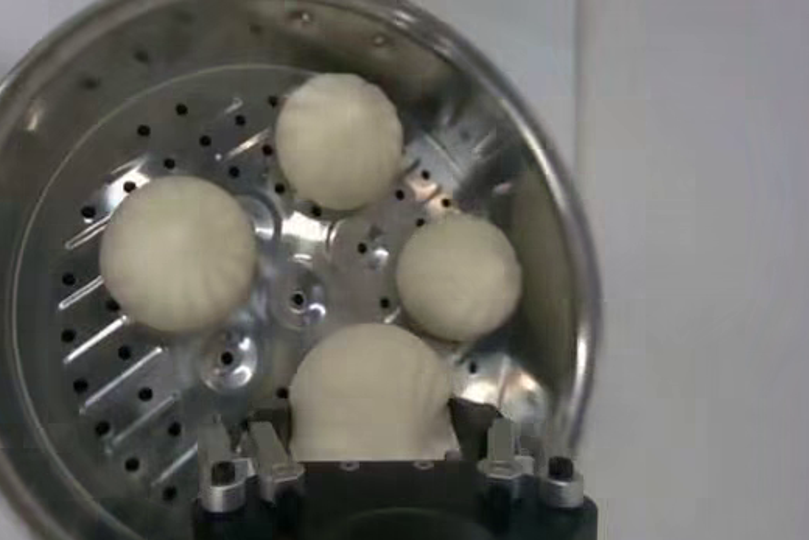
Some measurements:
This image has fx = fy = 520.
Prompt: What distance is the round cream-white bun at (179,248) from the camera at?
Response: 23 centimeters

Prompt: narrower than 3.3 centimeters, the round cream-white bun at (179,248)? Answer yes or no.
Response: no

